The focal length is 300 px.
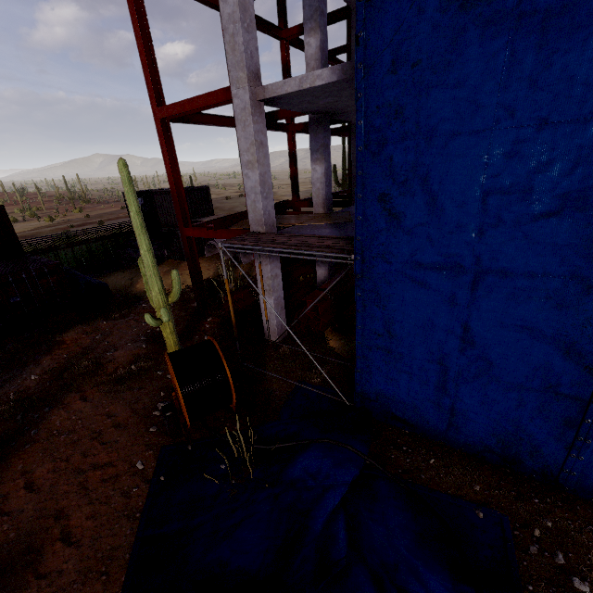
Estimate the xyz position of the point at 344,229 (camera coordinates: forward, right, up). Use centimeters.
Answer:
(966, 155, 219)

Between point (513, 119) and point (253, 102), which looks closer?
point (513, 119)

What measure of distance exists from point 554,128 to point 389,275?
9.76 feet

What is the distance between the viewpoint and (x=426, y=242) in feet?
16.7

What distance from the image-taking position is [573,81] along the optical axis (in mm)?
3523

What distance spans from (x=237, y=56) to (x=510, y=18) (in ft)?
20.9

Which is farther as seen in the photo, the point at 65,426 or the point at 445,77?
the point at 65,426

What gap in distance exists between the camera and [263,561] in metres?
4.70

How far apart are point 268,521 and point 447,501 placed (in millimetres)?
3241

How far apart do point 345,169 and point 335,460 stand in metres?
28.6

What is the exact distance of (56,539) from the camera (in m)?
5.29

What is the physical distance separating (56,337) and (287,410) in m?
10.5

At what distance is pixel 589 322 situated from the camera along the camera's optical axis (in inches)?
168

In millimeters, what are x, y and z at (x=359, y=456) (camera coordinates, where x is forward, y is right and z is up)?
(6020, 1270, -3245)

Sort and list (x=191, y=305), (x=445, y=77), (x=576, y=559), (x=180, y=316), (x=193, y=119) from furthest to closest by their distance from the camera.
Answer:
(x=191, y=305), (x=180, y=316), (x=193, y=119), (x=576, y=559), (x=445, y=77)

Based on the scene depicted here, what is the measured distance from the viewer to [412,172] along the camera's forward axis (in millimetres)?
4809

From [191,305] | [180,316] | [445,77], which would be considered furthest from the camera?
[191,305]

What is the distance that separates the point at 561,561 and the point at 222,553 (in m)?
5.18

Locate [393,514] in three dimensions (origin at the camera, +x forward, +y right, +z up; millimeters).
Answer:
(5141, 1679, -3783)

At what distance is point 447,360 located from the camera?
5672 millimetres

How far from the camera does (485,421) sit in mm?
5691

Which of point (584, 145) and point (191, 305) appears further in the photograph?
point (191, 305)

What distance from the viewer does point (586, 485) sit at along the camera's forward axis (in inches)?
201
